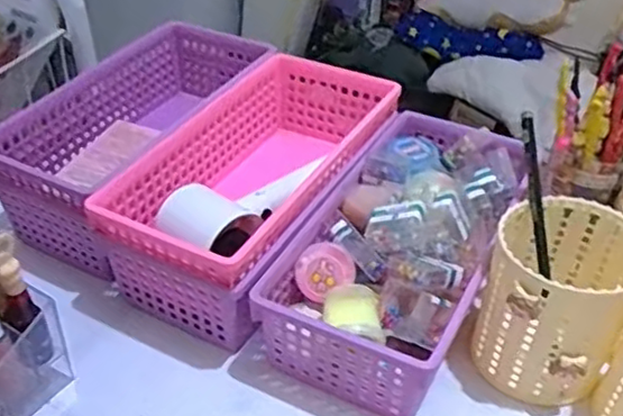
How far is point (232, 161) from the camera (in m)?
0.477
